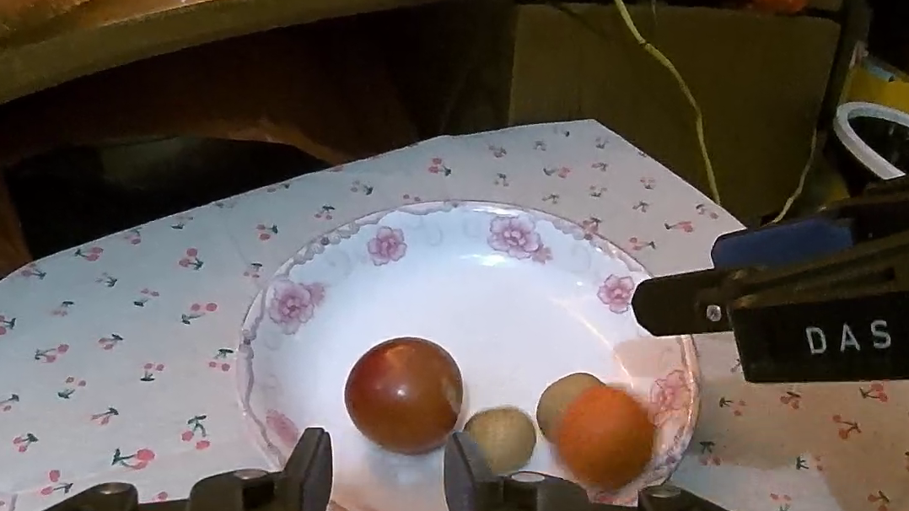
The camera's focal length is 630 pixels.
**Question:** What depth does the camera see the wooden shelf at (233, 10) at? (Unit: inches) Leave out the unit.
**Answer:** 11.7

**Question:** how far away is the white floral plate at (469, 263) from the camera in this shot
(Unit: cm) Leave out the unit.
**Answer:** 30.4

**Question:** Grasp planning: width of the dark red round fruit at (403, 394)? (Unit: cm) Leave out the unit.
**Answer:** 4.2

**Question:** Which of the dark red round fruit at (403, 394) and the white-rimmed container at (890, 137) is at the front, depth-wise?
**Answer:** dark red round fruit

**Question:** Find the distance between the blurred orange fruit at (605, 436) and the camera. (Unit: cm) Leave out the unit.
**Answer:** 19.2

